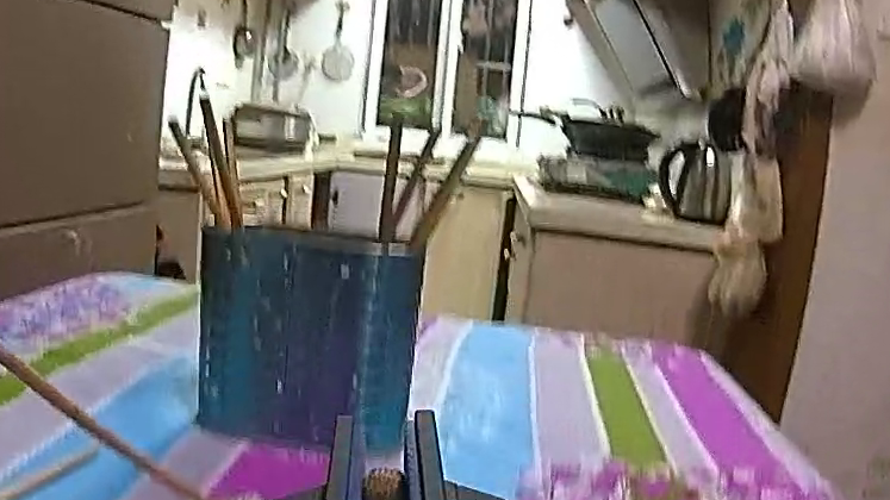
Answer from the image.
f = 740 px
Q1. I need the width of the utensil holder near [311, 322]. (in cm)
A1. Roughly 14.3 cm

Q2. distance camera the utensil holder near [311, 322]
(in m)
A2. Roughly 0.460 m

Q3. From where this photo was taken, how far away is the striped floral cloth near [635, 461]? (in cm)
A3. Roughly 47.8 cm

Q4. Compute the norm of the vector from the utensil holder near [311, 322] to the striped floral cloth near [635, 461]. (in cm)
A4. Roughly 24.6 cm

